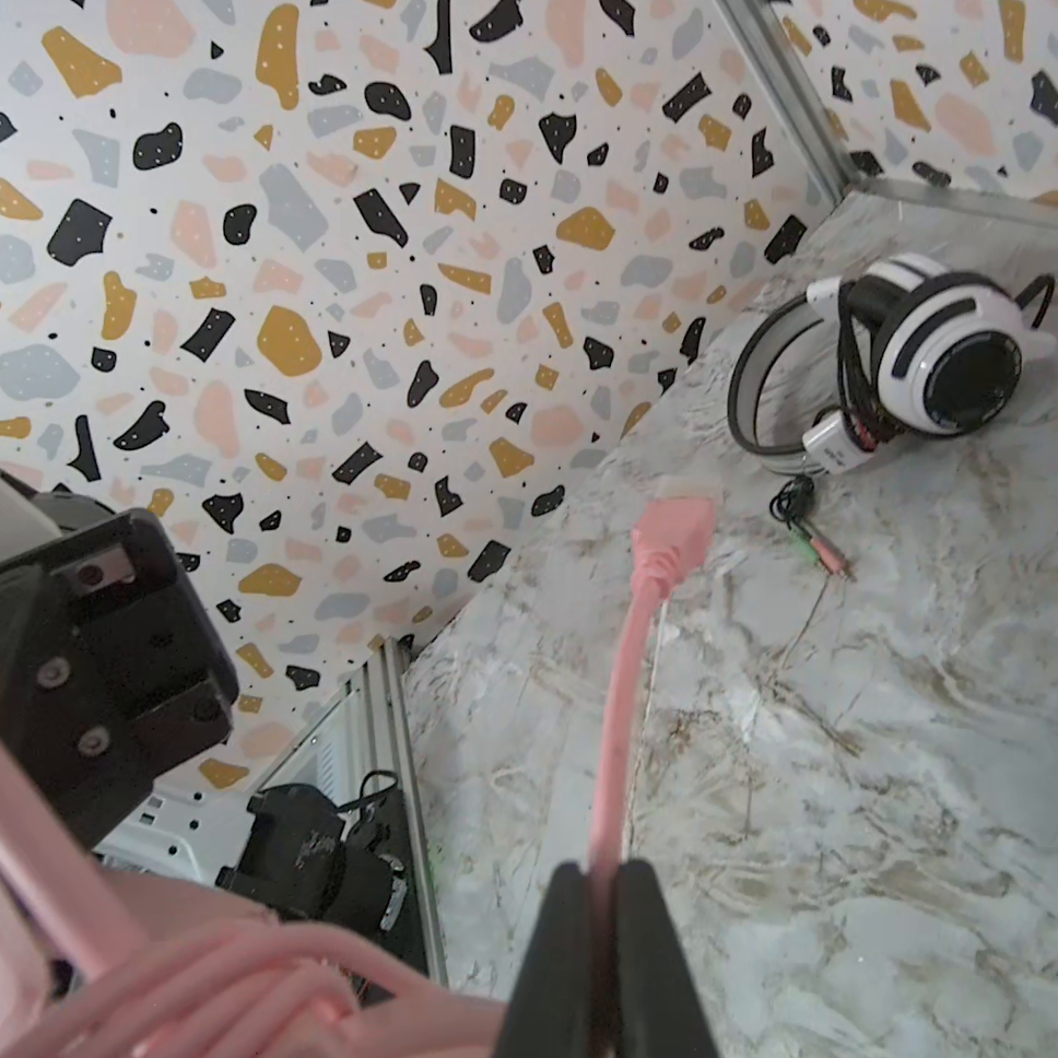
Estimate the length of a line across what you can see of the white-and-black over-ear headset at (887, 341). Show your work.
Real size ≈ 12.1 cm
Edge pixels: (865, 268), (917, 435)
Size in pixels = √((917 - 865)² + (435 - 268)²) = 175 px
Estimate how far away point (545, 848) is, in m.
0.55
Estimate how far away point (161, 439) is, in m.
0.73
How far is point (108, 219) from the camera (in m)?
0.65
